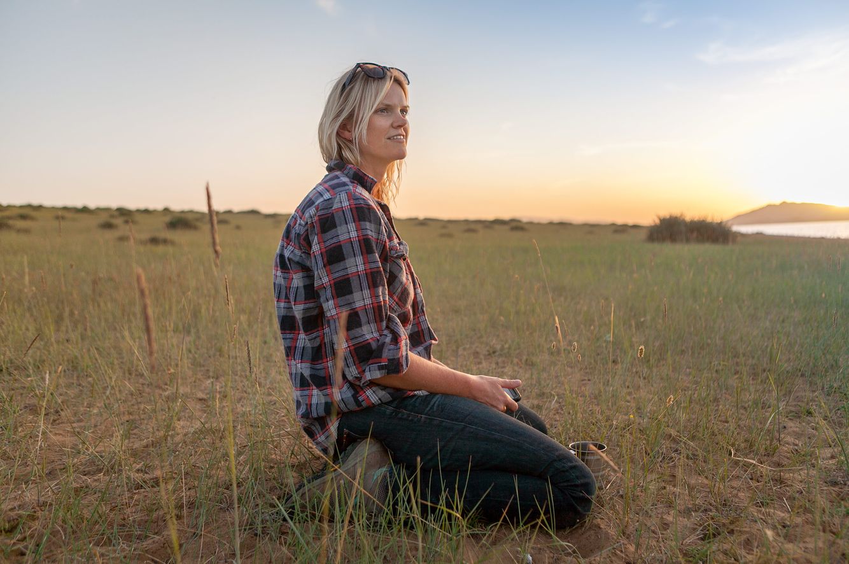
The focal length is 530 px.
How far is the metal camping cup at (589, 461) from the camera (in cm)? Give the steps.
Edge pixels: (571, 443), (602, 483)
True size ≈ 23.4 cm
Size in pixels = √((602 - 571)² + (483 - 443)²) = 51 px
Depth = focal length × true size / size in pixels = 530 × 23.4 / 51 = 243.2 cm
